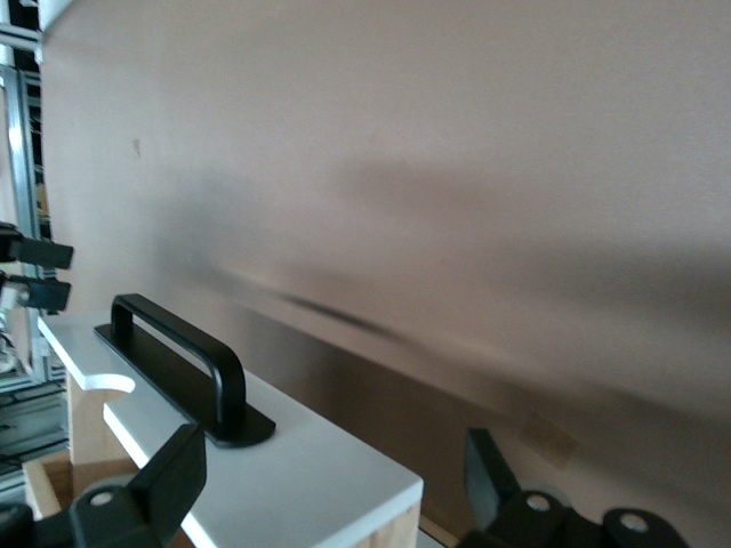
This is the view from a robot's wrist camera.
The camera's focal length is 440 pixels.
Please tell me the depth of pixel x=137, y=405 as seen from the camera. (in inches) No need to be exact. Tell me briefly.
About 9 in from the camera.

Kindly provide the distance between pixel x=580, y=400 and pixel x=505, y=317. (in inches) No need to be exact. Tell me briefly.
approx 2 in

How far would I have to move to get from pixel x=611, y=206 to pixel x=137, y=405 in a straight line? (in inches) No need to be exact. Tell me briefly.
About 10 in apart.

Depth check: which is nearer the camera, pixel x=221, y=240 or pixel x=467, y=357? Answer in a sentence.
Pixel x=467, y=357 is closer to the camera.

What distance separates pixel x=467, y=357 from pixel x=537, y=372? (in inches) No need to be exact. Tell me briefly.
Somewhere around 2 in.

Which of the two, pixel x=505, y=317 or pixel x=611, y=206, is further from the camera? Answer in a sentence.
Pixel x=505, y=317 is the more distant one.

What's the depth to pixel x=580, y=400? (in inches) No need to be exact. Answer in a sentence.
That's 9 in.

